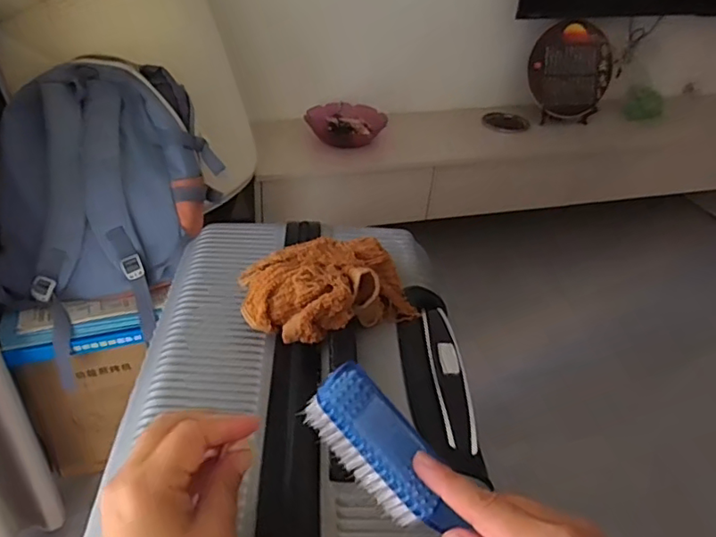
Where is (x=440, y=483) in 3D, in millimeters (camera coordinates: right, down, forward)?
(43, 114, 301)

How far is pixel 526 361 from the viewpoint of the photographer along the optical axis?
1.784 m

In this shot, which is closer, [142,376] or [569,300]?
[142,376]

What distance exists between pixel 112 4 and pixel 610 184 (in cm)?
150.5

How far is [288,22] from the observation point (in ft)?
5.372

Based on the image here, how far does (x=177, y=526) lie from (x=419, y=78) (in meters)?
1.726

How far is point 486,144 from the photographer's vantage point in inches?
69.06

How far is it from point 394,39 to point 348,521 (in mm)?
1675

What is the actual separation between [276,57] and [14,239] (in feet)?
3.388

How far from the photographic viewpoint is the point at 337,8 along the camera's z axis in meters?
1.722

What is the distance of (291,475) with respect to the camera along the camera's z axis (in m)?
0.371

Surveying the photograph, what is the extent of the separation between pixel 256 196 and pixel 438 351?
3.401ft

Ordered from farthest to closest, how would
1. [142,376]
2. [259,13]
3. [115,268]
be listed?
1. [259,13]
2. [115,268]
3. [142,376]

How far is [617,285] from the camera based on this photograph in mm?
1718

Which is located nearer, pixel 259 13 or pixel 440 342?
pixel 440 342

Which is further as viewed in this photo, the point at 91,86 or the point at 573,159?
the point at 573,159

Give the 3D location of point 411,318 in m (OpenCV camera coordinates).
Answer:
(0.048, 0.045, 0.510)

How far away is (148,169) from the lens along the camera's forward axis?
936mm

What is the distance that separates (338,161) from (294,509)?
1302 mm

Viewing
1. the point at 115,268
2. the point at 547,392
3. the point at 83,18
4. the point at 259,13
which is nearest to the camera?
the point at 115,268

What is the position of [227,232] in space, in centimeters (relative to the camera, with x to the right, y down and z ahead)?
(-14.1, -3.9, 59.6)

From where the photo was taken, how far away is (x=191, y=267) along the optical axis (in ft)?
1.794

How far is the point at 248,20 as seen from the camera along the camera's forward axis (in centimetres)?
159.4
